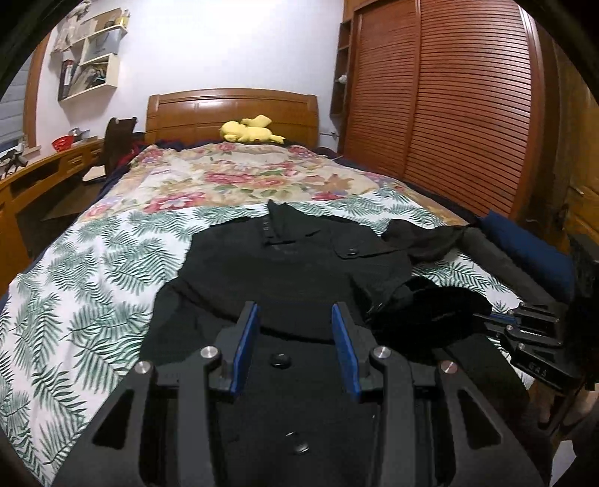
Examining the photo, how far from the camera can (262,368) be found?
222 mm

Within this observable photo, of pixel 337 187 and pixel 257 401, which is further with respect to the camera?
pixel 337 187

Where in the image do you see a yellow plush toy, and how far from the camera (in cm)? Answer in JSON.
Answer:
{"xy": [249, 129], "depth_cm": 154.3}

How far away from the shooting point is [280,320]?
0.970 ft

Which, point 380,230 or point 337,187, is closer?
point 380,230

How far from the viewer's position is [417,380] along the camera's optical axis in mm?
65

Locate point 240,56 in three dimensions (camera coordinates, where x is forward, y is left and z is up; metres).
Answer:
(1.402, 0.487, 1.646)

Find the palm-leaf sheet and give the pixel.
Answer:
[75, 262]

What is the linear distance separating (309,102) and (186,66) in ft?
3.794

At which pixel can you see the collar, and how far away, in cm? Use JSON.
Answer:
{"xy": [279, 217], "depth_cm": 55.6}

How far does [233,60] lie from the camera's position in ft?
4.612

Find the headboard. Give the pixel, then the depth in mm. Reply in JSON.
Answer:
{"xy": [232, 109], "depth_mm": 1562}

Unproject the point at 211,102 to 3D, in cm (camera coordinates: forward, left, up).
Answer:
(149.4, 69.6, 119.0)

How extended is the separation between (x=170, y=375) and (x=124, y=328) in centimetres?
27.2

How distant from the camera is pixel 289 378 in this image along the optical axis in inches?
8.45

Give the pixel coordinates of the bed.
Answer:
(86, 300)

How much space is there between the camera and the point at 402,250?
43.8 cm

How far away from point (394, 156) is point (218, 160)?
1.055 metres

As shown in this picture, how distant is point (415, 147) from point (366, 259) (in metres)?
0.945

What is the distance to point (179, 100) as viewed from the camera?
1398 millimetres

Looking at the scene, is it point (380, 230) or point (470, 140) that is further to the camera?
point (470, 140)

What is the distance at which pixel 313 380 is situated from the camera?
0.704 ft
